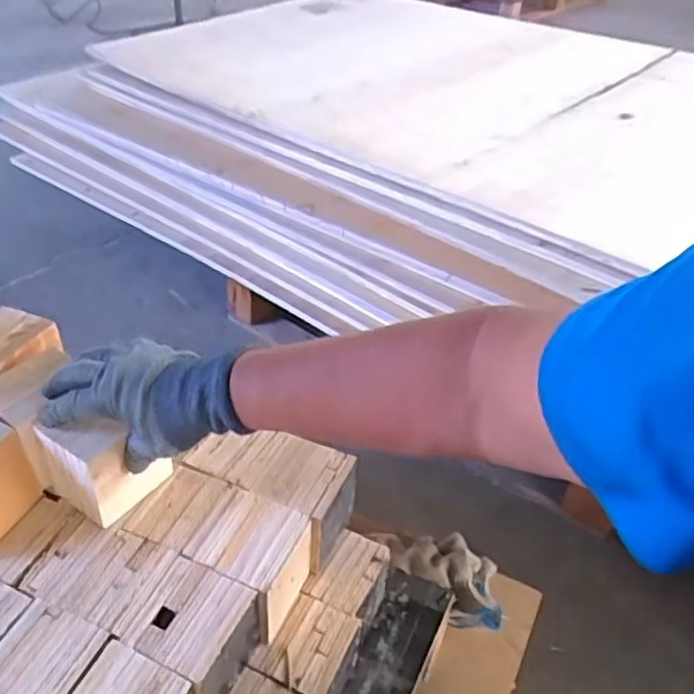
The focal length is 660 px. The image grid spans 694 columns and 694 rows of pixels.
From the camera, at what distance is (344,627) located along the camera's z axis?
24.42 inches

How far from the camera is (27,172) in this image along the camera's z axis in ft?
5.875

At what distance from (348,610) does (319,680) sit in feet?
0.251

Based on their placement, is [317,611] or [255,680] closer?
[255,680]

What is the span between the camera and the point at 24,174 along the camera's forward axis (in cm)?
179.6

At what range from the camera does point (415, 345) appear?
0.452 metres

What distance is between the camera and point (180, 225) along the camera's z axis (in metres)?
1.441

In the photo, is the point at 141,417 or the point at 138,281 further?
the point at 138,281

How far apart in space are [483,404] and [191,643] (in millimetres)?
300

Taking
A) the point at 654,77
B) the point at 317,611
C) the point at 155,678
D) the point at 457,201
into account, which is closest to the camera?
the point at 155,678

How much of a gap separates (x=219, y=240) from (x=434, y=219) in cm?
50.2

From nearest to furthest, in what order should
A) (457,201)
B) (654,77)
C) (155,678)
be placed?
(155,678)
(457,201)
(654,77)

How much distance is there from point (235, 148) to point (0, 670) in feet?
3.165

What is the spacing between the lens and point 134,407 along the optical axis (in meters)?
0.506

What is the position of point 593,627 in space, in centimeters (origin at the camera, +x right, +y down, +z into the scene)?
(34.4, 39.9, 96.3)

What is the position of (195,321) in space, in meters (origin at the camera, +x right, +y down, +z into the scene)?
(-0.352, -0.059, 1.499)

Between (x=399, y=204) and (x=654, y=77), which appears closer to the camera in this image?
(x=399, y=204)

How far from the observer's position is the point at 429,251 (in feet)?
3.326

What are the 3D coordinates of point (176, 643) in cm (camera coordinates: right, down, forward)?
(-13.5, 23.6, 49.8)

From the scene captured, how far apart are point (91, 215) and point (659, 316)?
1.647 m

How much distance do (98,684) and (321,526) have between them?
24.0 centimetres

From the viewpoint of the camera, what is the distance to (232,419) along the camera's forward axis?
1.635ft

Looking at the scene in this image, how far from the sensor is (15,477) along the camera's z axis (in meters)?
0.568
